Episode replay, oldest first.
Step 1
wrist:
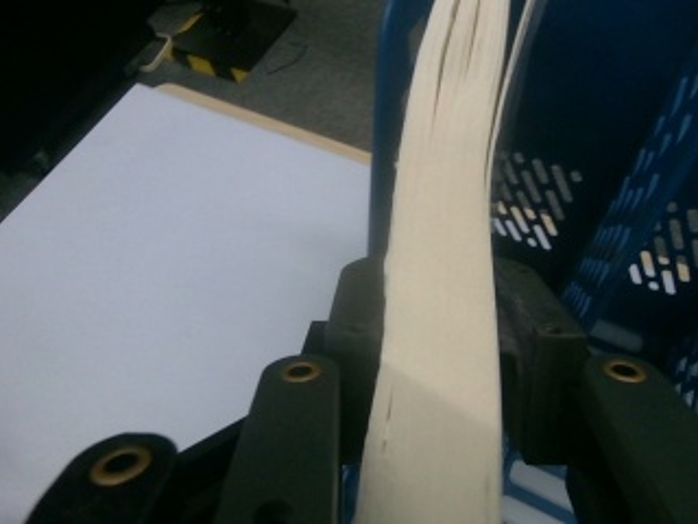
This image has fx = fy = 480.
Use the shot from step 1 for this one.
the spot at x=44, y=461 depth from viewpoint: 35.4 cm
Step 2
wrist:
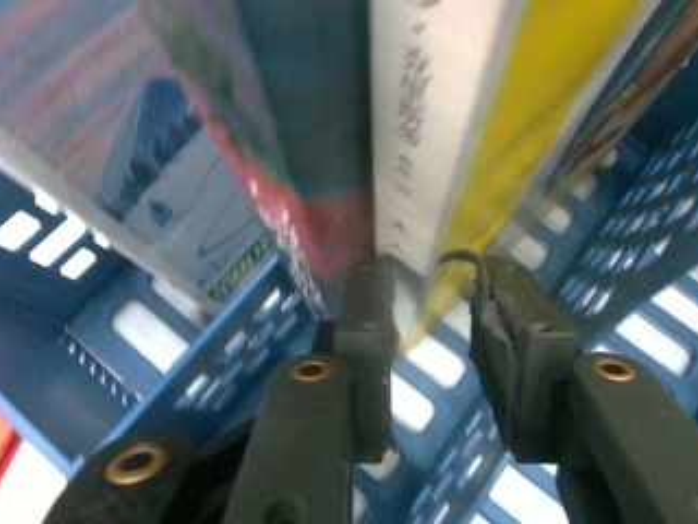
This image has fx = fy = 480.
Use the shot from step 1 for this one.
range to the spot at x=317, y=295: 38.6 cm
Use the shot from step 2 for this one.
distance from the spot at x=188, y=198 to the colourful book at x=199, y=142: 1.9 cm
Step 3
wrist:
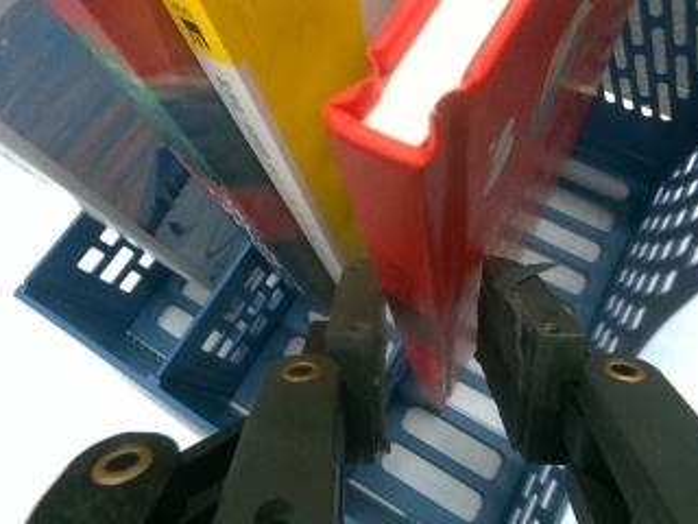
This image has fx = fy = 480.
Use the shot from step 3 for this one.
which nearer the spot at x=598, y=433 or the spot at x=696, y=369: the spot at x=598, y=433
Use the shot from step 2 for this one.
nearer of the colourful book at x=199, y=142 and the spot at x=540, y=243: the colourful book at x=199, y=142
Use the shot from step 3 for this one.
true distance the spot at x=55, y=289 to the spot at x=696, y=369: 34.6 cm
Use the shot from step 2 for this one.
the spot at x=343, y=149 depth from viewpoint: 6.5 cm
